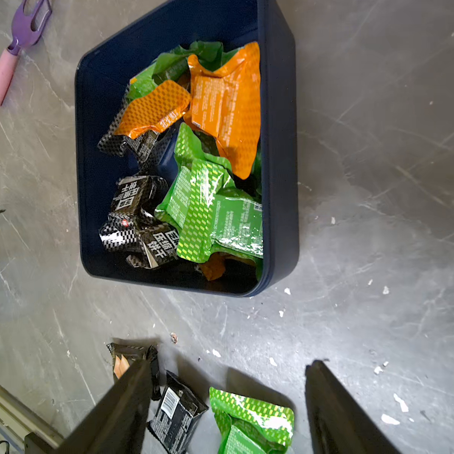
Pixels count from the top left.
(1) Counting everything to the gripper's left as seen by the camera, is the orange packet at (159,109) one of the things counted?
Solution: Yes
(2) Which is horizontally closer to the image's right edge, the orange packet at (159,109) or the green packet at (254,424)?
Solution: The green packet
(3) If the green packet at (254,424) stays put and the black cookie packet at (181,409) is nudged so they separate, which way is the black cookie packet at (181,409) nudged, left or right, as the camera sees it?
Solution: Left
